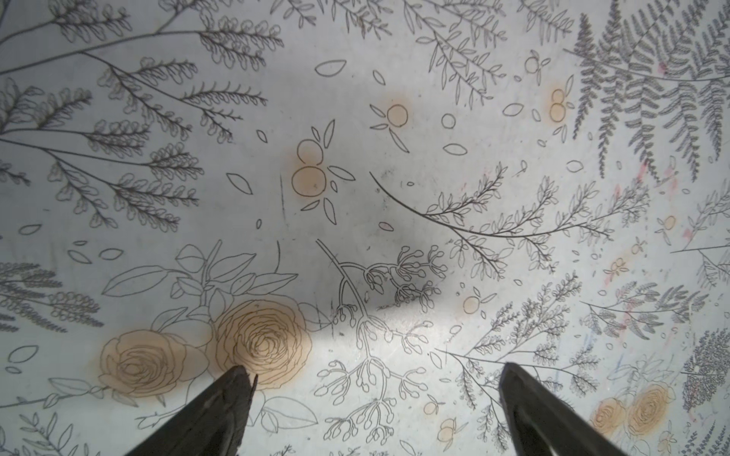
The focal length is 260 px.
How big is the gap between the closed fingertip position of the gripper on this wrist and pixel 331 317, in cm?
2.6

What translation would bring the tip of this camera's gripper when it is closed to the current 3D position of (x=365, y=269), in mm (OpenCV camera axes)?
(-1, -34, 13)

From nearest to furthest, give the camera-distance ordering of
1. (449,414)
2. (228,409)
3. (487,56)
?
(228,409), (487,56), (449,414)

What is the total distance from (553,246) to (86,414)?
207 millimetres

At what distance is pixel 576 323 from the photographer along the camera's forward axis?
14.6cm

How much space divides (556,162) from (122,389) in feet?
0.657

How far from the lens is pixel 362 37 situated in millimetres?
91

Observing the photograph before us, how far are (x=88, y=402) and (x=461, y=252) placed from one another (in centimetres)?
15.4

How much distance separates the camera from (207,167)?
0.287 feet

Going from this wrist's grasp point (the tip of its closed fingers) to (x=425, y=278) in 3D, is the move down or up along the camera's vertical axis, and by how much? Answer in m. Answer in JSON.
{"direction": "up", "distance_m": 0.029}

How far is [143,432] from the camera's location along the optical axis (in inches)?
3.85

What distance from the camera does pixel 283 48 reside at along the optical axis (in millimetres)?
86

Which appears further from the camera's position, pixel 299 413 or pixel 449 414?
pixel 449 414

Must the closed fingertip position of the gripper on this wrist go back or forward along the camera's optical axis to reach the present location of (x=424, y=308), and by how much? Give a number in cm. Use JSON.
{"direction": "forward", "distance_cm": 2.4}

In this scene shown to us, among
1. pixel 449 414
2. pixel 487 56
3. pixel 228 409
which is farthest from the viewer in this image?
pixel 449 414

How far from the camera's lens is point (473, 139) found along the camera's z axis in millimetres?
109

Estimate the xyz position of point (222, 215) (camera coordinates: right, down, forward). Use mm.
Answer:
(-52, -5, 91)

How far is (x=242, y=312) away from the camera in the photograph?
0.325 ft

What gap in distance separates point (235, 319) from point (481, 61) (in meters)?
0.136

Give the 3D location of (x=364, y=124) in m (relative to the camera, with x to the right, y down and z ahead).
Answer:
(-0.002, -0.037, 0.097)

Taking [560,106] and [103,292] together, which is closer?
[103,292]

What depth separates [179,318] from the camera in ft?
0.308

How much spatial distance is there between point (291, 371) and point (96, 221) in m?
0.085

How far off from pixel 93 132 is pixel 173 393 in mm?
90

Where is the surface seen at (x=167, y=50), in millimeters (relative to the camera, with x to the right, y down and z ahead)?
(-62, -52, 79)

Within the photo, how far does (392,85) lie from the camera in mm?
97
